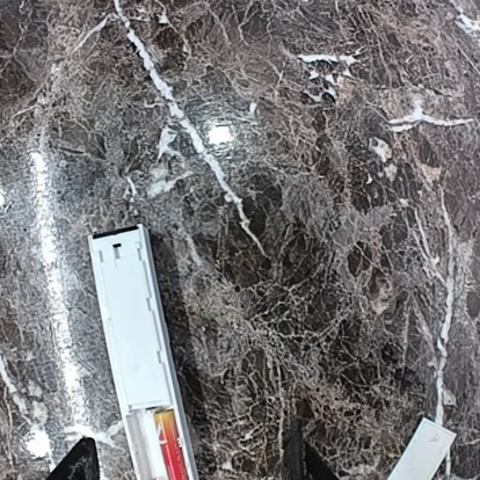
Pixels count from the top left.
1. If your gaze crosses the photo side to side and lands on the red battery at (169, 440) earlier than the white strip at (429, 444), which edge is it heading toward, left or right?
A. right
B. left
A
2. Which direction, left or right, would you tug the white strip to get it farther from the middle of the image?
A. right
B. left
A
